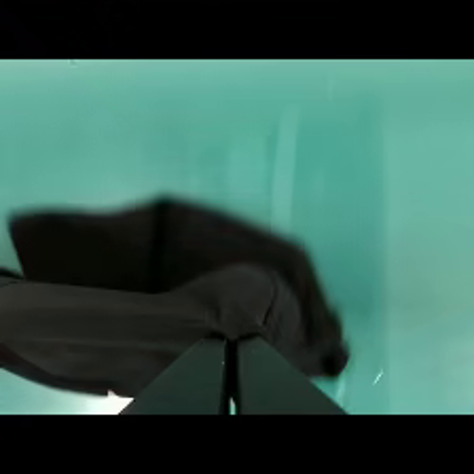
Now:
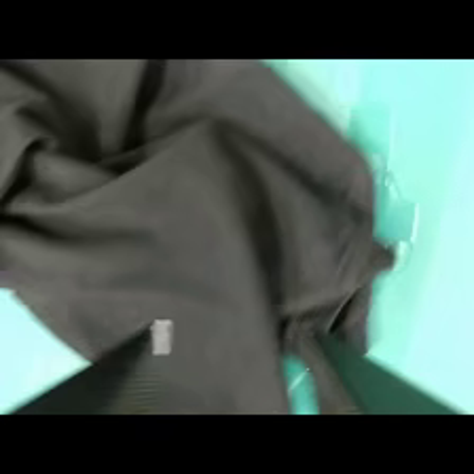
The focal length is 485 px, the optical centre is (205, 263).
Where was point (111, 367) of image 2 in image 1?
on the gripper
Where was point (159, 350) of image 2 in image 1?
on the gripper
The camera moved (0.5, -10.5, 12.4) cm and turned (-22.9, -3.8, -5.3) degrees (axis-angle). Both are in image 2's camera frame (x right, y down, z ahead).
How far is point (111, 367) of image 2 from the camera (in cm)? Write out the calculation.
In image 1: it moves with the camera, so can't triangulate
Estimated depth ≈ 12.8 cm
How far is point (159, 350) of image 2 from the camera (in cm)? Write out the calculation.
In image 1: it moves with the camera, so can't triangulate
Estimated depth ≈ 15.7 cm
